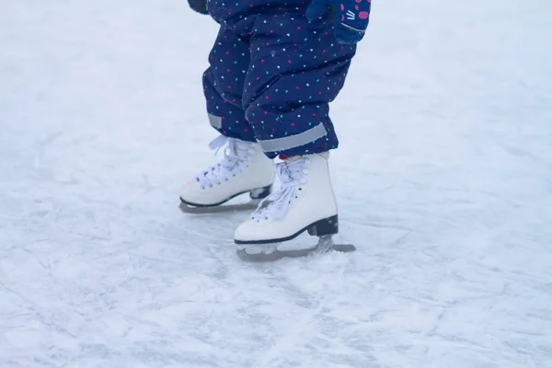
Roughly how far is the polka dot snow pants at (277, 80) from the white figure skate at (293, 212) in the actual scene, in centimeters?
23.6 cm

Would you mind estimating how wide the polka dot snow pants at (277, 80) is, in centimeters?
24.9 cm

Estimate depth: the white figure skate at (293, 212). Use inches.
78.8 in

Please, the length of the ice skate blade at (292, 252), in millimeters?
206 mm

